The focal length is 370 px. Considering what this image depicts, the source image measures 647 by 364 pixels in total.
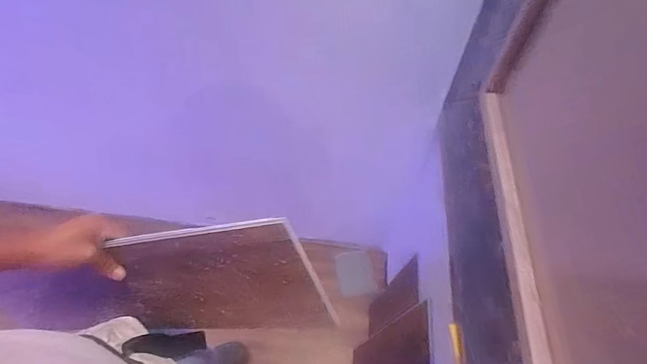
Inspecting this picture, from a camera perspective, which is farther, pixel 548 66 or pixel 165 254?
pixel 548 66

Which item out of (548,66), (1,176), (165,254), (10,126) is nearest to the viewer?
(165,254)

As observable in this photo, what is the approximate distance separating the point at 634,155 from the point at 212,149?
1126 millimetres

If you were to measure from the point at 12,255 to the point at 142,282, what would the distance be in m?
0.16

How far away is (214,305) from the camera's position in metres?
0.53

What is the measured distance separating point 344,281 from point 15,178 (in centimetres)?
134.6

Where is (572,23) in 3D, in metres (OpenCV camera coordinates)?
(0.349, -0.222, 0.524)

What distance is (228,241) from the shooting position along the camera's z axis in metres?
0.45

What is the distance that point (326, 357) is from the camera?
1.32 meters

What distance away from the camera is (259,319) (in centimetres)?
52.2

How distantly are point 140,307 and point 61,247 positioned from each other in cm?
16.0

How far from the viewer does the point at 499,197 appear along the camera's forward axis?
1.556 feet

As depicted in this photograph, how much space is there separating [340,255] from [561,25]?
1.16 meters

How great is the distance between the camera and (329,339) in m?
1.34

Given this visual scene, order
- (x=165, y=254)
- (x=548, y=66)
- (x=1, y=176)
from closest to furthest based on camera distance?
(x=165, y=254), (x=548, y=66), (x=1, y=176)

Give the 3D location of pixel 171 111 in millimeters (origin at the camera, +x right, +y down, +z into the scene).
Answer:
(-484, -224, 1187)

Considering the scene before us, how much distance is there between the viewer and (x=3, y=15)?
3.013 ft

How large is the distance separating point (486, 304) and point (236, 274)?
35.3 centimetres

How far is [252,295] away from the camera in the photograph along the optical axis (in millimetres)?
496

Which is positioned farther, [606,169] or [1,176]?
[1,176]

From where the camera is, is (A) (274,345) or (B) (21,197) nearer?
(A) (274,345)

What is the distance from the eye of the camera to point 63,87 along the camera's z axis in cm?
112.6

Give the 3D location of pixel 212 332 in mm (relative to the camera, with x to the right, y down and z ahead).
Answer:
(-396, 538, 1332)
